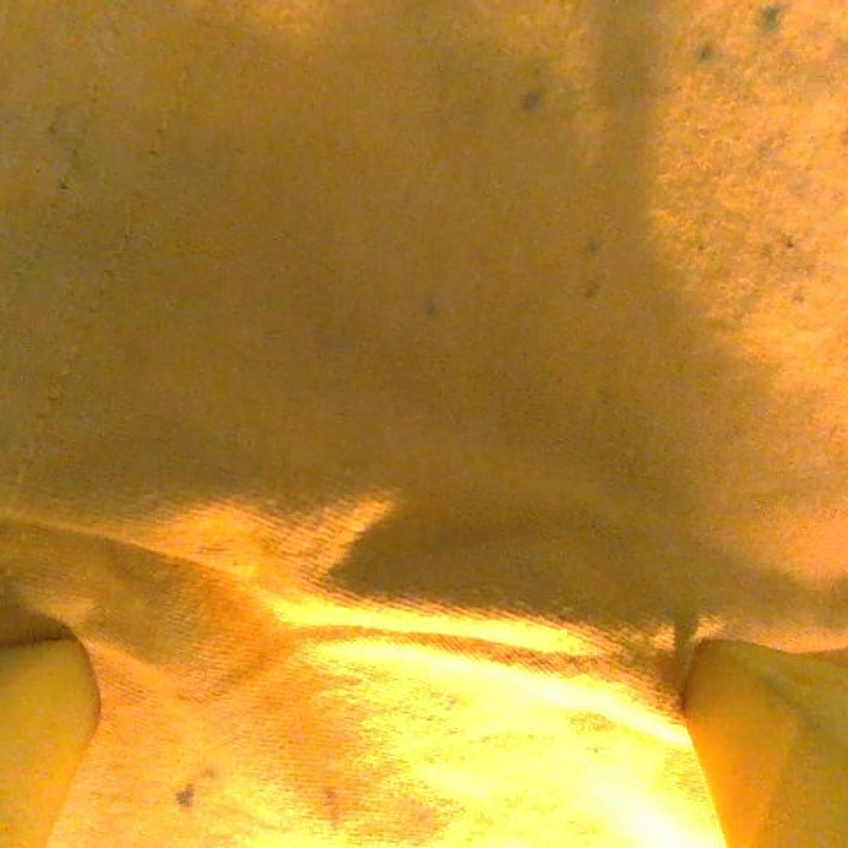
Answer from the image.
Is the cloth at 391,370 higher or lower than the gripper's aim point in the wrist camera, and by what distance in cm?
4.0 cm up.
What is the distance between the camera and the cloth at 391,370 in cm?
Around 8.6 cm.
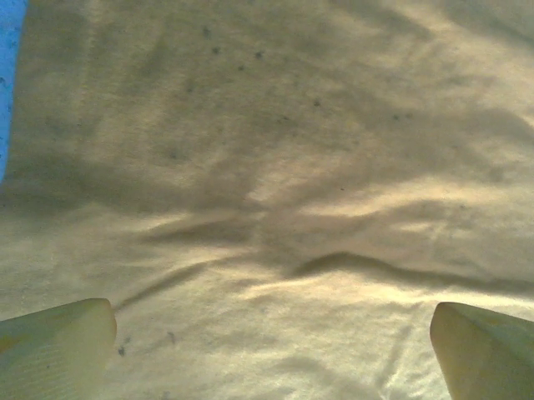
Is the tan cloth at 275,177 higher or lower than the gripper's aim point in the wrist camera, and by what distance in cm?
1.7 cm up.
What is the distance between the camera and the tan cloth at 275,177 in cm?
Around 14.2 cm.
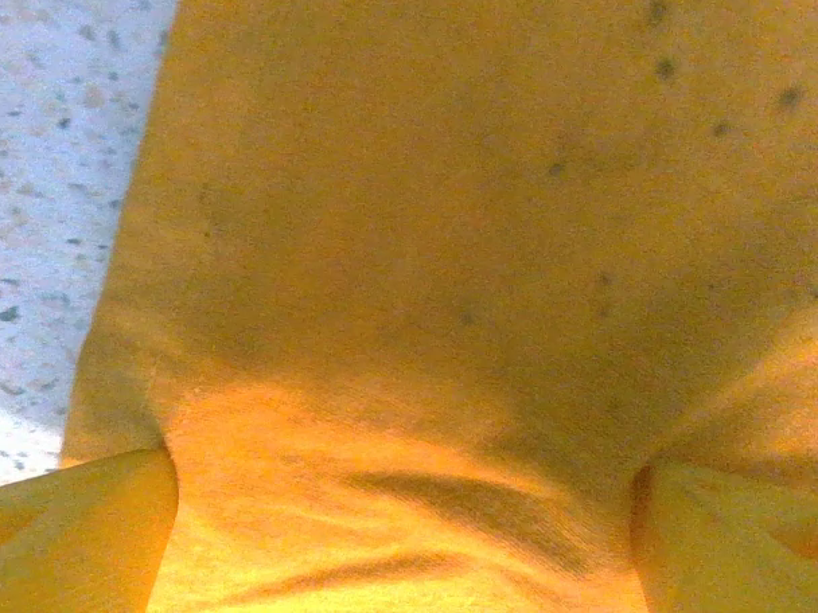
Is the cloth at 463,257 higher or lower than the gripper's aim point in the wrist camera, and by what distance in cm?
4.1 cm up.
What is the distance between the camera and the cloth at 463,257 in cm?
Around 8.0 cm.
